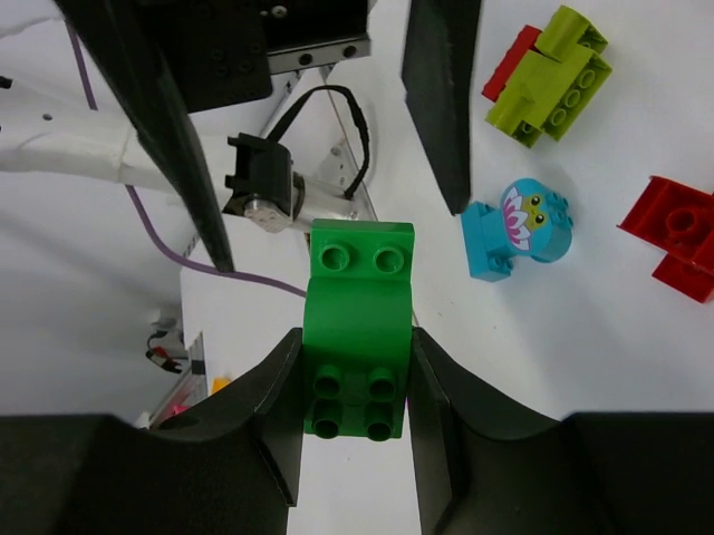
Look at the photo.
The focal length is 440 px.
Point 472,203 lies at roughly 0.374m from the camera.
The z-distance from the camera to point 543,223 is 0.319m.
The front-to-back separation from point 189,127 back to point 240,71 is 0.025m.
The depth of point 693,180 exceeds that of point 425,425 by 0.176m.
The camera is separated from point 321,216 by 0.519m.
